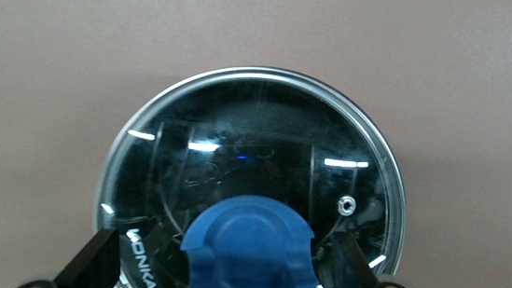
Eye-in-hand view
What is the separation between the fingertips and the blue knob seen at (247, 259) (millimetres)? 18 mm.
